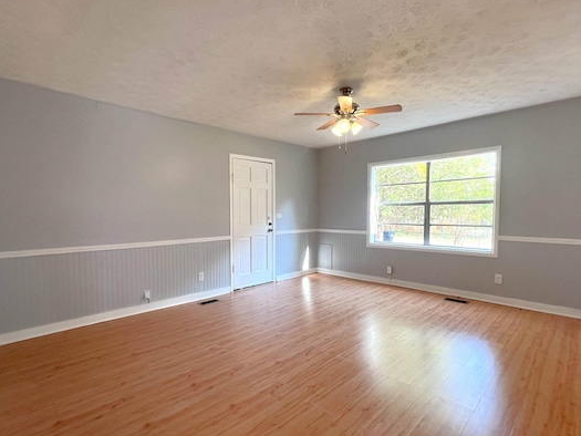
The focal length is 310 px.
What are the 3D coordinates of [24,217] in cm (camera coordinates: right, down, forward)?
(-278, 0, 312)

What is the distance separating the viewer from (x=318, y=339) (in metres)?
3.16

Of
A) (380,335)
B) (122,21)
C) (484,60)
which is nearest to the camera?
(122,21)

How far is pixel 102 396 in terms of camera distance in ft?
7.08

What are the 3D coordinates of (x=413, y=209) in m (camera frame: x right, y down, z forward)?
(2.09, -0.14, 5.29)

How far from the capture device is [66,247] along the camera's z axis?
3.38 metres

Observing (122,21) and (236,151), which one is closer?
(122,21)

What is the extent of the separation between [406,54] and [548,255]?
3304 millimetres

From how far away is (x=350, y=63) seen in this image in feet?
9.10

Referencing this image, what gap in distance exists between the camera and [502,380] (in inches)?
95.6

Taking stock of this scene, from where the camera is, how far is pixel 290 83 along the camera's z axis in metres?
3.17

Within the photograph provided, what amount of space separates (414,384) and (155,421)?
1.88 metres

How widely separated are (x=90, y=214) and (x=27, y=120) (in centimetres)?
113

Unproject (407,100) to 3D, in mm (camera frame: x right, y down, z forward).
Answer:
(1398, -1407, 3728)

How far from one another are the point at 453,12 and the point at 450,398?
104 inches

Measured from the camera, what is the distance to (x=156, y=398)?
2140 millimetres

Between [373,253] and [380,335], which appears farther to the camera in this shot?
[373,253]

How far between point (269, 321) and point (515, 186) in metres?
3.77

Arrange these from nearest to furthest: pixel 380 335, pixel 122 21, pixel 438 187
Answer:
pixel 122 21
pixel 380 335
pixel 438 187

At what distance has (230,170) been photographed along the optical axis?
16.4 feet

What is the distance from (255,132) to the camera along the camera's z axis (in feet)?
16.8

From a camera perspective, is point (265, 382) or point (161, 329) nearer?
point (265, 382)

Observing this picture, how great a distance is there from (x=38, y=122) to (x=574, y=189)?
6228mm
